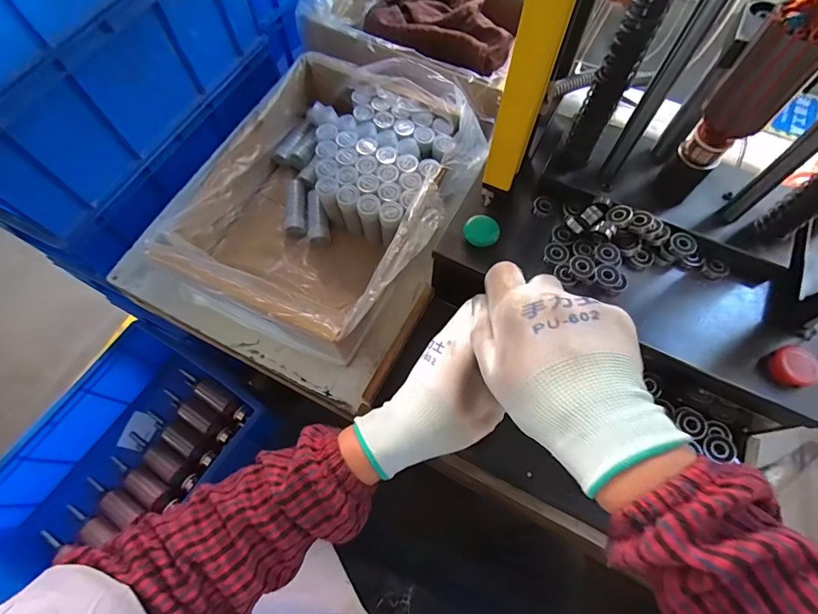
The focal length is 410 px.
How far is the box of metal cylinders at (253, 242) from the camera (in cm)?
55.4
